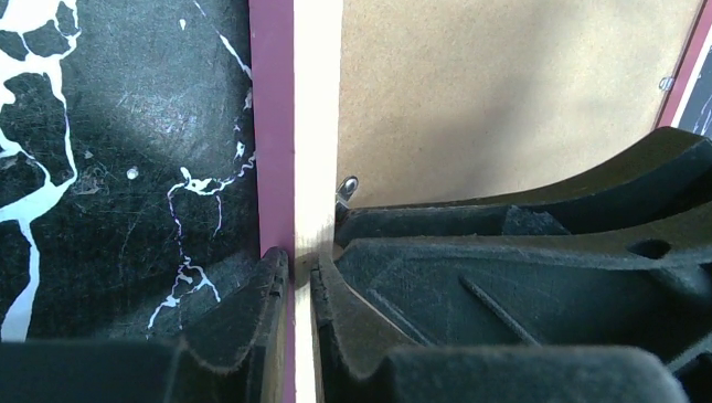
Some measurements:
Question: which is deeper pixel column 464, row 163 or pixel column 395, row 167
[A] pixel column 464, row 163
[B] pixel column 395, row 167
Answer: A

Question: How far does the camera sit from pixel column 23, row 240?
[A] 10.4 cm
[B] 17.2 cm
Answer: A

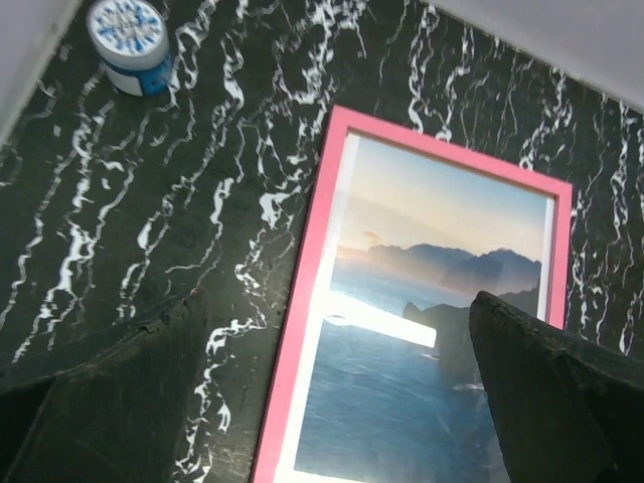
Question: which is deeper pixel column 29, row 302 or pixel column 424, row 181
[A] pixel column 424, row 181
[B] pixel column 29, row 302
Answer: A

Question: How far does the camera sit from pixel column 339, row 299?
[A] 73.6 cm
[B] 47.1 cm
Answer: B

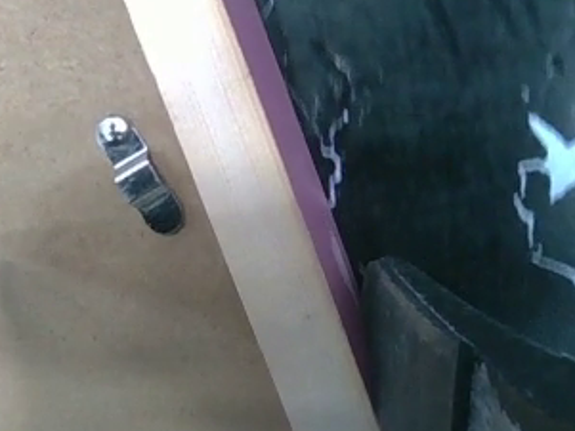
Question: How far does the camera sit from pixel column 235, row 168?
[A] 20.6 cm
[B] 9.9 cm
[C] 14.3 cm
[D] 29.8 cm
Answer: C

